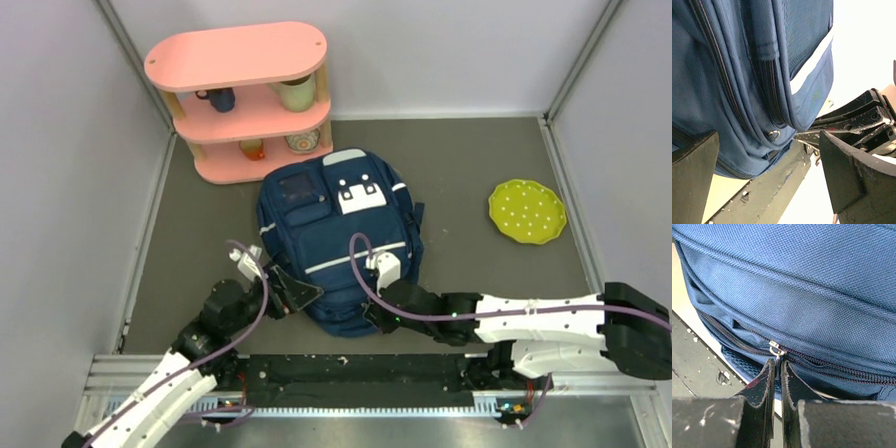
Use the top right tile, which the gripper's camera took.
> The student bag @ (685, 70): nearer than 52 mm to the end effector's fingertips? Answer yes or no.
No
